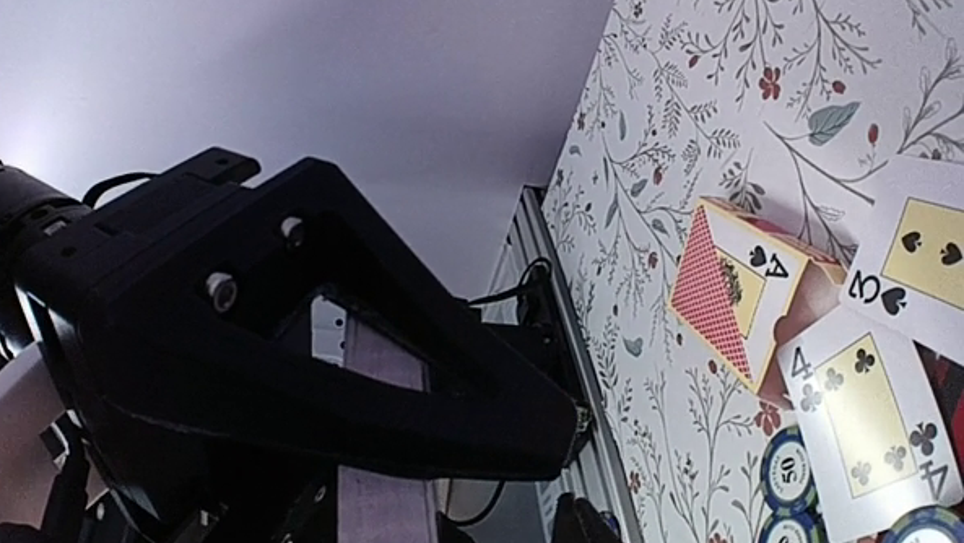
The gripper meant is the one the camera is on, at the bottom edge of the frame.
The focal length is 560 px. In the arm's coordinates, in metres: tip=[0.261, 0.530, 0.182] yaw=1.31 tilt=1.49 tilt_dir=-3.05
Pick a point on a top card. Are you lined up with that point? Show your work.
Top card: pixel (904, 282)
Where the gripper would land, going straight down: (453, 525)
Error right in the image ≈ 0.020 m
Error up in the image ≈ 0.065 m
Image right, in the arm's axes = (cos(yaw), sin(yaw)) = (cos(1.31), sin(1.31)) = (0.258, 0.966)
Image up, in the arm's axes = (-sin(yaw), cos(yaw)) = (-0.966, 0.258)
Move = error right × image right + error up × image up = 0.020 × (0.258, 0.966) + 0.065 × (-0.966, 0.258) = (-0.058, 0.036) m
Target = tip + move = (0.261, 0.530) + (-0.058, 0.036) = (0.203, 0.566) m
Length of the move = √((-0.058)² + 0.036²) = 0.068 m
Lined up (within 0.02 m)? 0.068 ≥ 0.02, so no
